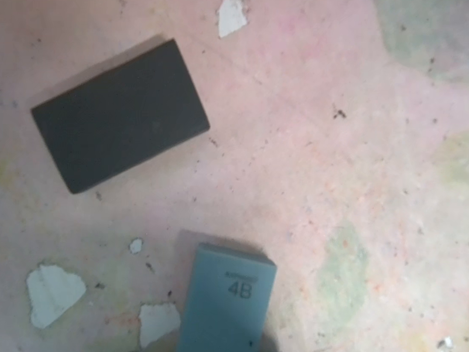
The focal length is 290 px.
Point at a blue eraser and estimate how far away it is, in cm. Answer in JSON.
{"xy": [233, 277], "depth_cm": 8.2}
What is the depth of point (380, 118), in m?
0.089
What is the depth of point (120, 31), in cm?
8.3
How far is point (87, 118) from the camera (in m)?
0.077
